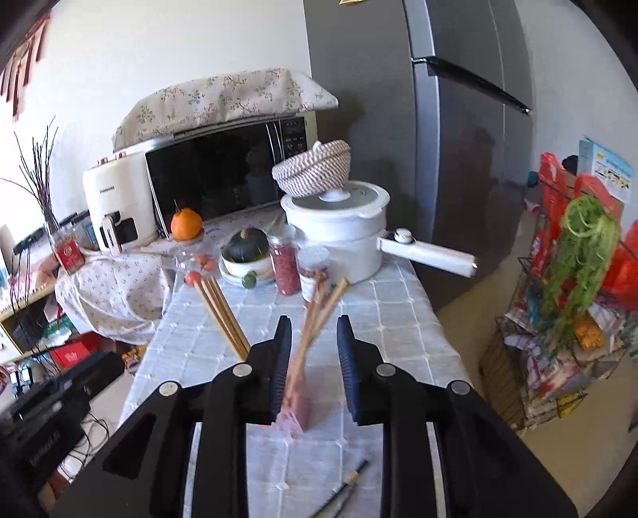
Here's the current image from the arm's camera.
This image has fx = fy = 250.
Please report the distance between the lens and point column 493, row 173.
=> Point column 493, row 173 sits about 626 mm away.
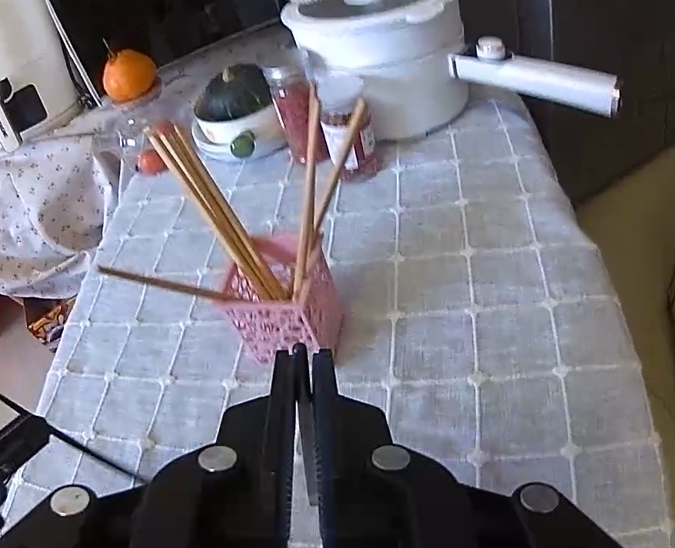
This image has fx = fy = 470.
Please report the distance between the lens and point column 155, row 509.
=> Point column 155, row 509 sits about 65 mm away.
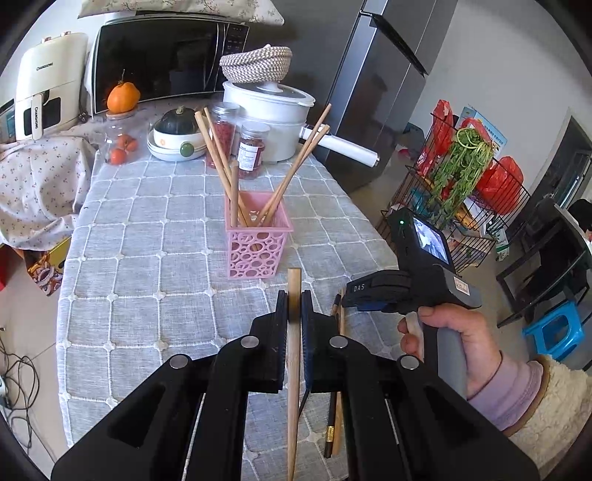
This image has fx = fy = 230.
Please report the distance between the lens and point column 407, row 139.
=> Point column 407, row 139 sits about 2276 mm away.
